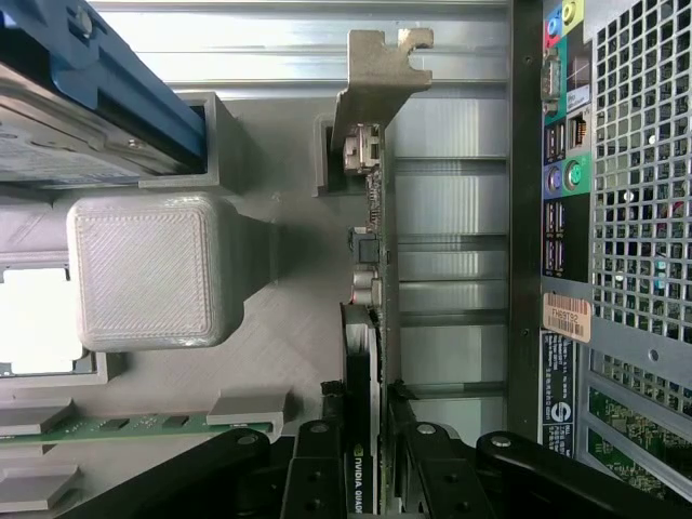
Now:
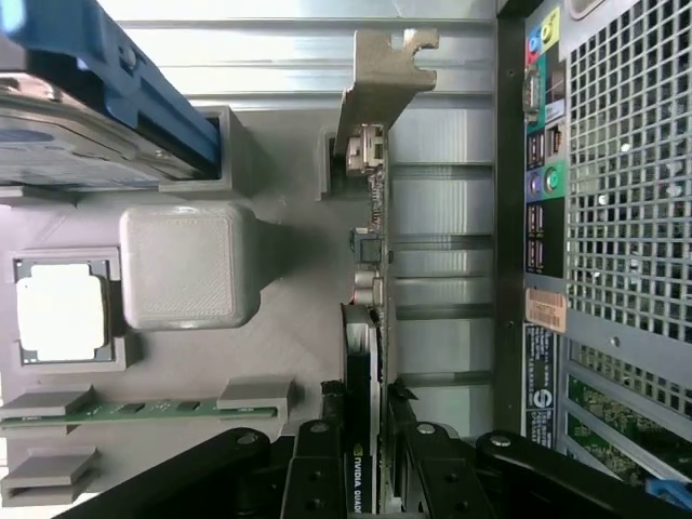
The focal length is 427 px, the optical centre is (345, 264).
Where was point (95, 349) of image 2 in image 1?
[74, 361]
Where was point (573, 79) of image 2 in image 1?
[600, 62]
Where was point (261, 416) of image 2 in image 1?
hidden
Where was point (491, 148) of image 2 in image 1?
[505, 141]
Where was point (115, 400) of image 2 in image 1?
[97, 415]
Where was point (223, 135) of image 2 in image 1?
[209, 125]
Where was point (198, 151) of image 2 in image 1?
[179, 142]
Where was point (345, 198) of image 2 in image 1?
[345, 193]
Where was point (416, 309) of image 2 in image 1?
[422, 315]
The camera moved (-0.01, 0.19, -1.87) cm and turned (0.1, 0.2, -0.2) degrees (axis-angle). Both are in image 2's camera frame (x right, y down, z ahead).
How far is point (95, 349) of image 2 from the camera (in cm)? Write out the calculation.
Match in image 1: (74, 361)
Lens distortion: small
With the camera's turn undone = (74, 361) rotated by (-0.1, -0.2, 0.2) degrees = (71, 361)
Parallax in x = 71 - 95 = -24 px
Pixels from centre = 71 - 345 = -274 px
Depth = (focal length * move right - pixels from centre * move ahead) / parallax = (427 * (-0.01) - (-274) * (-1.87)) / (-24) = (-4.27 - 512.38) / (-24) = -516.65 / (-24) = 21.5 cm
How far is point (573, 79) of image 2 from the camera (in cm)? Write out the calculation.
Match in image 1: (600, 62)
Lens distortion: small
With the camera's turn undone = (600, 62) rotated by (-0.1, -0.2, 0.2) degrees = (598, 64)
Parallax in x = 598 - 573 = 25 px
Pixels from centre = 598 - 345 = 253 px
Depth = (focal length * move right - pixels from centre * move ahead) / parallax = (427 * (-0.01) - 253 * (-1.87)) / 25 = (-4.27 - (-473.11)) / 25 = 468.84 / 25 = 18.8 cm
